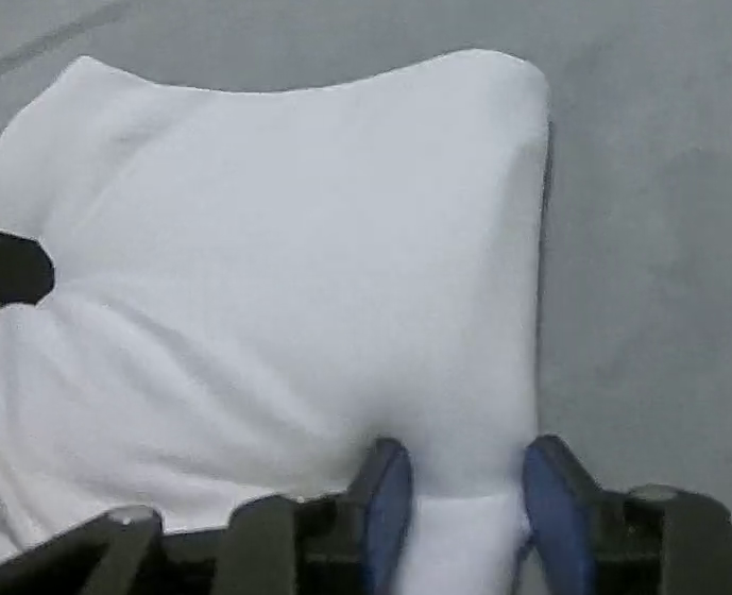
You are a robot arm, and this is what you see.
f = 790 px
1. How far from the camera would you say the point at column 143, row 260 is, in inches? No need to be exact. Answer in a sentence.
Measured from the camera, the point at column 143, row 260 is 8 in away.
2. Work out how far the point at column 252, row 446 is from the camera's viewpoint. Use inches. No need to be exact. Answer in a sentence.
The z-distance from the camera to the point at column 252, row 446 is 6 in.
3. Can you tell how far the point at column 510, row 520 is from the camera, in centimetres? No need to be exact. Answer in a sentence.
From the viewpoint of this photo, the point at column 510, row 520 is 13 cm away.
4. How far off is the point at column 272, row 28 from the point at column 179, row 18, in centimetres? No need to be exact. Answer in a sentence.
The actual distance between the point at column 179, row 18 and the point at column 272, row 28 is close to 6 cm.
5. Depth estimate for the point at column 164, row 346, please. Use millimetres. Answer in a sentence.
The z-distance from the camera to the point at column 164, row 346 is 185 mm.
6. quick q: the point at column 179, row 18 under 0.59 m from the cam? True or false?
true
